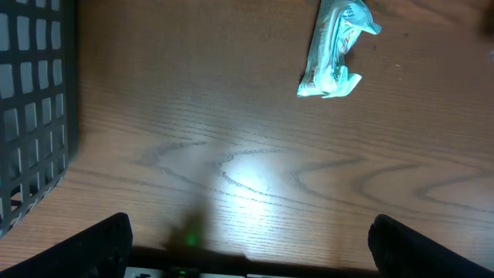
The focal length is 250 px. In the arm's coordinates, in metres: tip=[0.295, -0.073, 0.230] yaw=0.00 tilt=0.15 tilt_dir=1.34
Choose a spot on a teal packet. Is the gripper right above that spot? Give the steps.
Teal packet: pixel (343, 16)
Spot straight below the gripper: (242, 108)
Offset right in the image ≈ 0.101 m
Offset up in the image ≈ 0.103 m
Image right, in the arm's axes = (cos(yaw), sin(yaw)) = (cos(0.00), sin(0.00)) = (1.000, 0.000)
Image up, in the arm's axes = (-sin(yaw), cos(yaw)) = (0.000, 1.000)
Move = offset right × image right + offset up × image up = 0.101 × (1.000, 0.000) + 0.103 × (0.000, 1.000) = (0.101, 0.103) m
New position = tip + move = (0.295, -0.073) + (0.101, 0.103) = (0.396, 0.030) m
Length of the move = √(0.101² + 0.103²) = 0.144 m
Lined up (within 0.02 m)? 0.144 ≥ 0.02, so no
